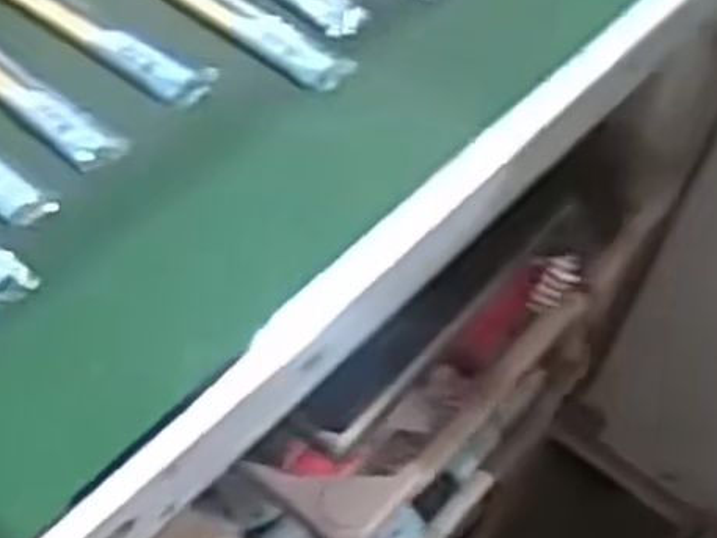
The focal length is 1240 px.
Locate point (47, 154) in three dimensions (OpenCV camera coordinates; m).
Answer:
(-0.135, -0.050, 0.529)

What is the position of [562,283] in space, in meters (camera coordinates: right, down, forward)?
(0.119, 0.007, 0.768)

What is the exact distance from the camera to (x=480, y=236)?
61.8 centimetres

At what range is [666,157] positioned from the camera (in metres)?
0.804

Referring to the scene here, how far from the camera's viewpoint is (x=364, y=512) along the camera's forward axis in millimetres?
626

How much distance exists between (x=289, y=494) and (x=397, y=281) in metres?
0.137

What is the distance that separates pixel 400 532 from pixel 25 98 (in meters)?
0.394

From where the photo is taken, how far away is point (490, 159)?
1.882 ft

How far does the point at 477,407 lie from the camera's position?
2.299 feet

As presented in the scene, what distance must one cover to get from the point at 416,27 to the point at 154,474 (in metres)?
0.284

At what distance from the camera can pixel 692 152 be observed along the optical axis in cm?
81.2

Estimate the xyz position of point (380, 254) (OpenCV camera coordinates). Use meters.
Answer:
(0.008, -0.006, 0.540)

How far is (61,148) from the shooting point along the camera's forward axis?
1.745 feet

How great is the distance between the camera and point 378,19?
2.036ft

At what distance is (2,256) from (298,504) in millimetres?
213

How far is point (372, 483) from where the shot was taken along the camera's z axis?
634mm
